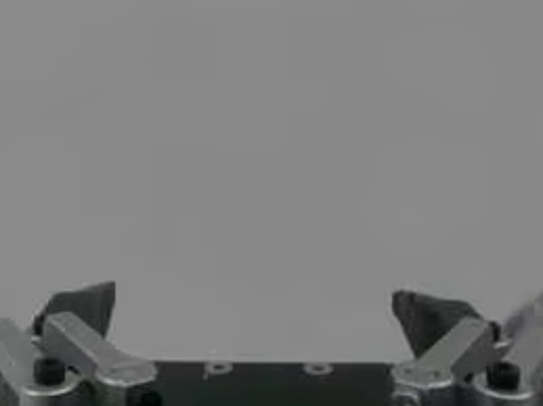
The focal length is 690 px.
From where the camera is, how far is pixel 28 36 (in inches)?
22.00

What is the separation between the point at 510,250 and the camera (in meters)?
0.613

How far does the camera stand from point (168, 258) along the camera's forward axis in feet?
1.887

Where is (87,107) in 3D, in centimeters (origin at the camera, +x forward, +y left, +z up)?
(56.5, 15.6, 8.0)

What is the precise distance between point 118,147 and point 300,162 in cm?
15.4

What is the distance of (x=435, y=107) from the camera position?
23.68 inches

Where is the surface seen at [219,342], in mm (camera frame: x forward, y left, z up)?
(581, 45, -113)

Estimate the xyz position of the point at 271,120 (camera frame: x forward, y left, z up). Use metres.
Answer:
(0.584, 0.001, 0.071)

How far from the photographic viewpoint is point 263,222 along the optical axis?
58.4cm

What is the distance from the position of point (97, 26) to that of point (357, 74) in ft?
0.742

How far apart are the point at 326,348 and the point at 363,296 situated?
0.054 metres

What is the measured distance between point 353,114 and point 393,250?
0.120 metres

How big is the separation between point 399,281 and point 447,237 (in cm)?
5.6

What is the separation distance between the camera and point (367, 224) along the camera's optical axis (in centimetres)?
59.6

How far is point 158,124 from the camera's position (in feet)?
1.878

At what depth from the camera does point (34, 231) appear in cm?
56.1

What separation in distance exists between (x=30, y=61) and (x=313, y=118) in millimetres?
244

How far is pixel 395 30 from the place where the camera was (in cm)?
59.6
